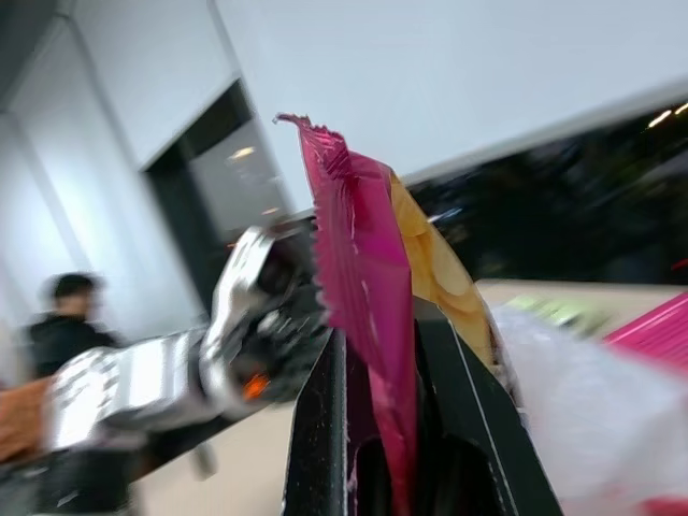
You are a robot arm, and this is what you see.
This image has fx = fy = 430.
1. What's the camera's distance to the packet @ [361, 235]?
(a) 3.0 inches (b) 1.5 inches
(a) 3.0 inches
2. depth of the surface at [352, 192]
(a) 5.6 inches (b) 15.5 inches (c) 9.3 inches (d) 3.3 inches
(d) 3.3 inches
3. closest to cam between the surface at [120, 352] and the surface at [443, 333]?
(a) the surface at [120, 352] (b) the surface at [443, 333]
(b) the surface at [443, 333]
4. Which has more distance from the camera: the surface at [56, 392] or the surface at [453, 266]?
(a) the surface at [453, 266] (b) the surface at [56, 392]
(b) the surface at [56, 392]
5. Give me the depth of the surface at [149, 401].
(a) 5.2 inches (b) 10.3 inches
(b) 10.3 inches
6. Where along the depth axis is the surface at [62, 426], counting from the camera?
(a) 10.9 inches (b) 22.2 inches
(a) 10.9 inches
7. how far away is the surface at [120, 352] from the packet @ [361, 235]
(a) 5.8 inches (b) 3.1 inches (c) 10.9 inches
(c) 10.9 inches
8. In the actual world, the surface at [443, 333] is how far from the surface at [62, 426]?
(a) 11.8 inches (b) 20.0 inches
(a) 11.8 inches
